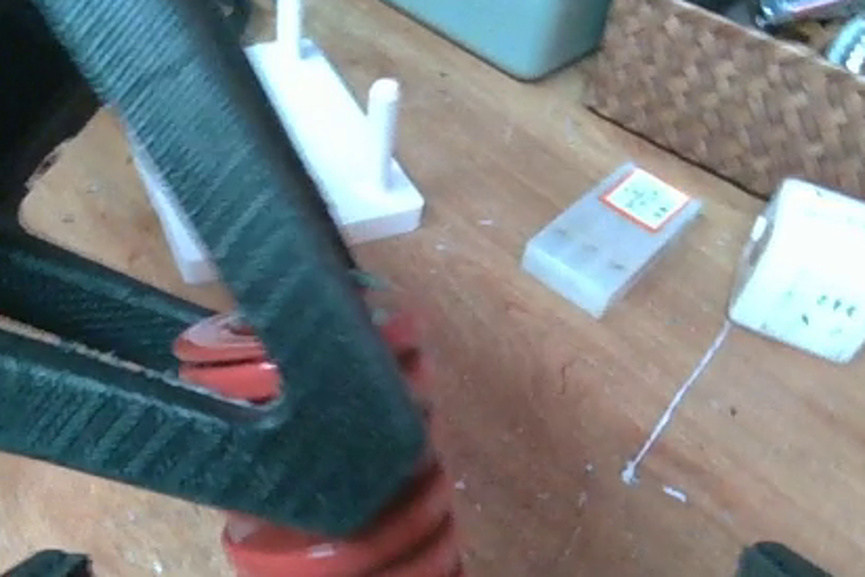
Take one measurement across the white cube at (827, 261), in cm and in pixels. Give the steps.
Physical span ~ 7.2 cm
Opposite edges: (799, 347), (849, 198)
Apparent span = sqrt((849 - 799)**2 + (347 - 198)**2) = 157 px
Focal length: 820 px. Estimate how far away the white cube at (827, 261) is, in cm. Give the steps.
Depth = focal length * physical span / apparent span = 820 * 7.2 / 157 = 37.6 cm
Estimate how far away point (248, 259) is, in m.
0.073
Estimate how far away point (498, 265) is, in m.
0.399
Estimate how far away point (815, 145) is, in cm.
41.3
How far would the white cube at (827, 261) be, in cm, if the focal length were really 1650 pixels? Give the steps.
Depth = focal length * physical span / apparent span = 1650 * 7.2 / 157 = 75.7 cm
